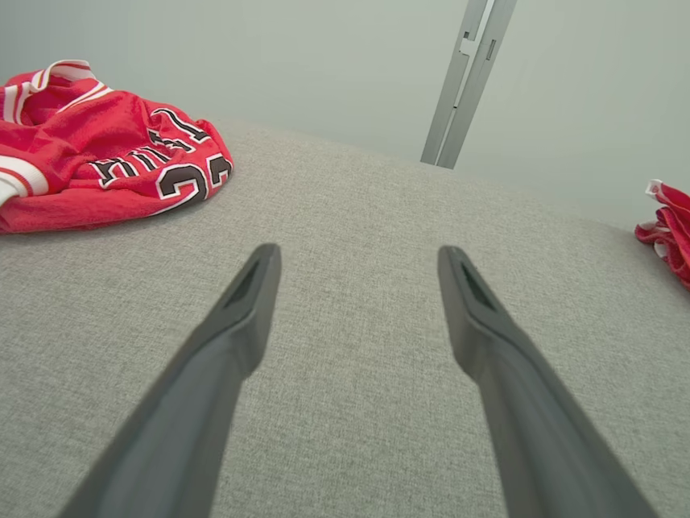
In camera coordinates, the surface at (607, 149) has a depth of 76.7 centimeters.
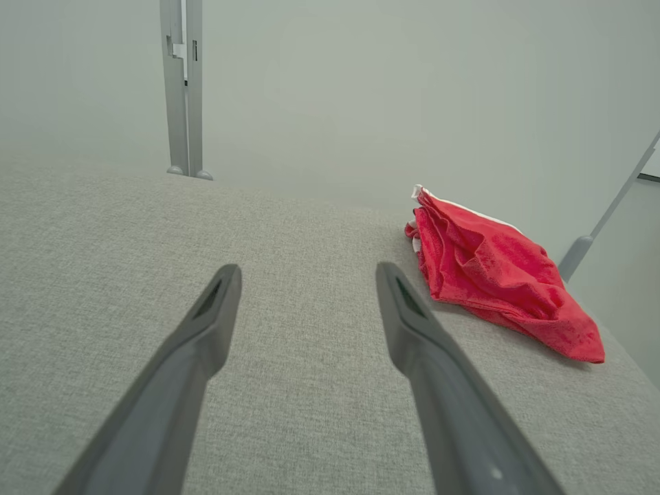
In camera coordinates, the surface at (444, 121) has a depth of 72.7 centimeters.
